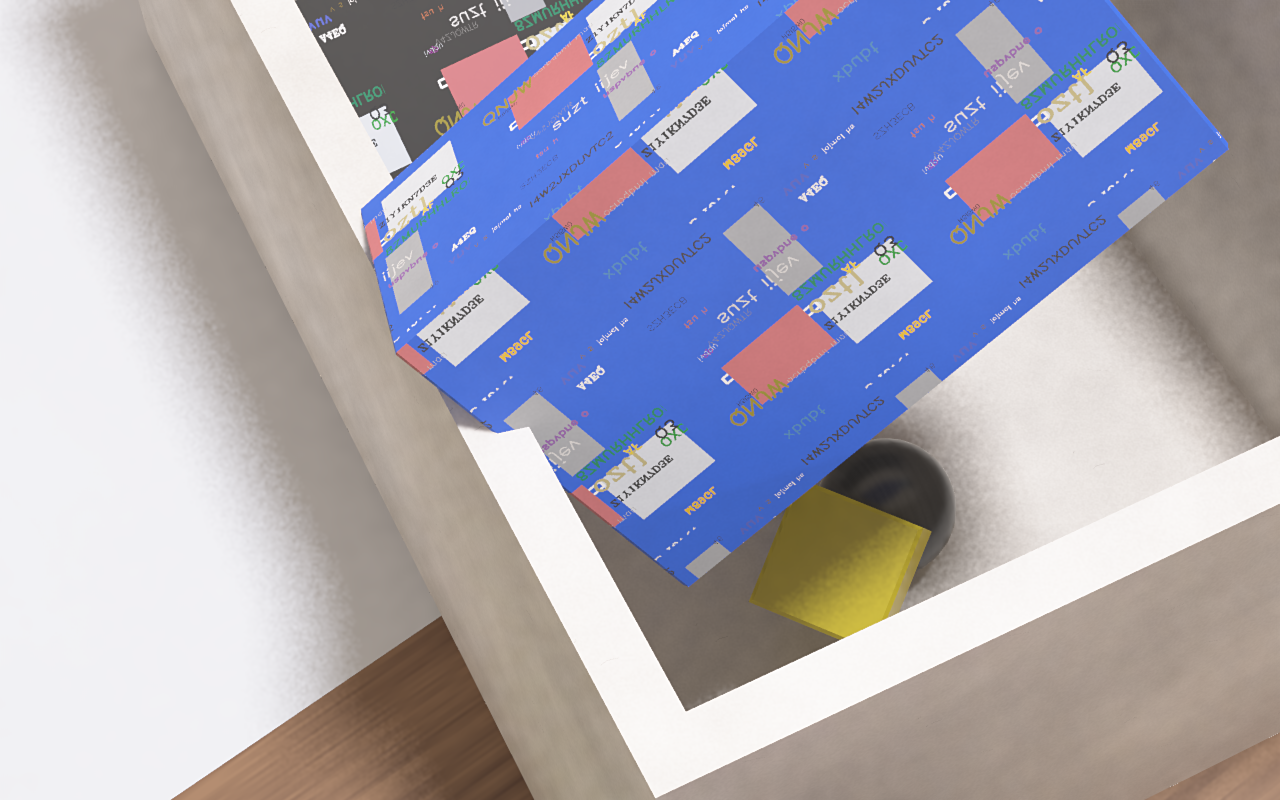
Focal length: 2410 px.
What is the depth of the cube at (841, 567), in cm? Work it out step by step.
Actual size: about 3.7 cm
Opposite edges: (773, 540), (906, 593)
Size in pixels = sqrt((906 - 773)^2 + (593 - 540)^2) = 143 px
Distance from the camera = focal length * actual size / size in pixels = 2410 * 3.7 / 143 = 62.4 cm
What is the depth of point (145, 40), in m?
0.805
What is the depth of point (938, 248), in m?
0.525
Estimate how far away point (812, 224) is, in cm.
51.5
